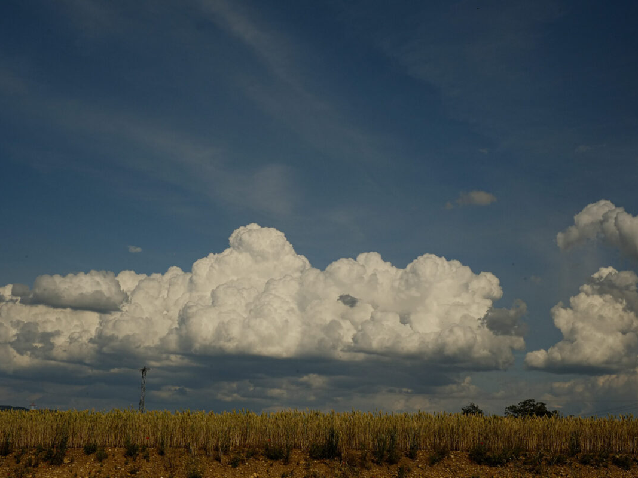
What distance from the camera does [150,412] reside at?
105 ft

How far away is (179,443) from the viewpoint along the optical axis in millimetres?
30110

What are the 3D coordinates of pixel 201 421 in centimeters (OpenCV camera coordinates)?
(-619, 966, 3092)

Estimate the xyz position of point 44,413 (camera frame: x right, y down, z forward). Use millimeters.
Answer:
(-14736, 9376, 31242)

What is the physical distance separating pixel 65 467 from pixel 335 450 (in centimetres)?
1312

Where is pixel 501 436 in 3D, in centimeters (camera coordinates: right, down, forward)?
(1010, 1098, 3287)

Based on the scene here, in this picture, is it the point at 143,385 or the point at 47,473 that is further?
the point at 143,385

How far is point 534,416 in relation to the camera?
115 feet

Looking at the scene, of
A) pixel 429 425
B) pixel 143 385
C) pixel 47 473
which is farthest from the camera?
pixel 143 385

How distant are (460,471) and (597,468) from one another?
7.25 meters

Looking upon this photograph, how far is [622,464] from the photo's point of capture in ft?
101

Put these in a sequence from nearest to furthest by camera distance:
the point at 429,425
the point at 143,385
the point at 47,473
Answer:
the point at 47,473
the point at 429,425
the point at 143,385

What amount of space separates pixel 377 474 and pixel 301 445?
14.4 feet

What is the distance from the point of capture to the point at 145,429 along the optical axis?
3058 centimetres

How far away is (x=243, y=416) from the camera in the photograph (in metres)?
32.1

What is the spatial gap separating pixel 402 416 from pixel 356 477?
6044 millimetres

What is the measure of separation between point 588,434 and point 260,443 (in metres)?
18.2

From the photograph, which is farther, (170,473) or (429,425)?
(429,425)

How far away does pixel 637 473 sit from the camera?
30.2 m

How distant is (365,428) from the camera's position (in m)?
31.9

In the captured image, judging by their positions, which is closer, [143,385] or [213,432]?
[213,432]

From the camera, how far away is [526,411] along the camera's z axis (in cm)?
5862

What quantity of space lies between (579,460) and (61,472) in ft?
85.5
